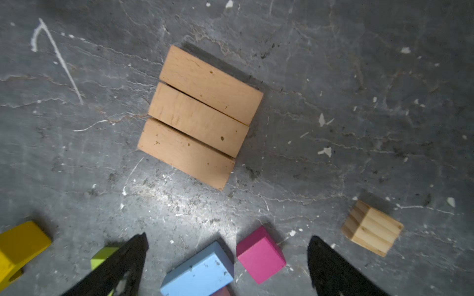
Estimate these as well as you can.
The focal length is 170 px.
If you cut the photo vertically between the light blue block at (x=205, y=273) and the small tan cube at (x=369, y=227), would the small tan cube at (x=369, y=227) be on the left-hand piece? no
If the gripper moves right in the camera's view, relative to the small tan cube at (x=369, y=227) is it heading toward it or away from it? toward it
